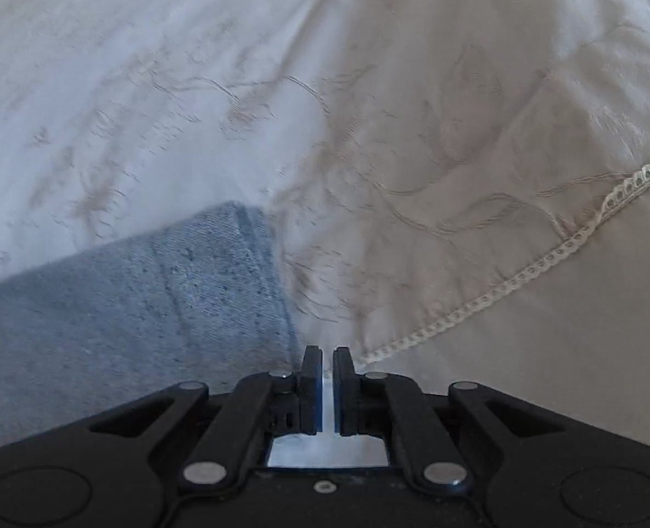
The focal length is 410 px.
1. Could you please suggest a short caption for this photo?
Robot gripper above fabric
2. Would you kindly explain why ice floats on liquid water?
Ice floats because it is less dense than liquid water.
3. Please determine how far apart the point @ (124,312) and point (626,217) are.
It comes to 25.6 centimeters.
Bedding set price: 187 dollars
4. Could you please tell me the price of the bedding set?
187 dollars
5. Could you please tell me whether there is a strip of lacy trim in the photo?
Yes, there is.
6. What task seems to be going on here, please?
The gripper seems to be getting ready to handle some cloth.
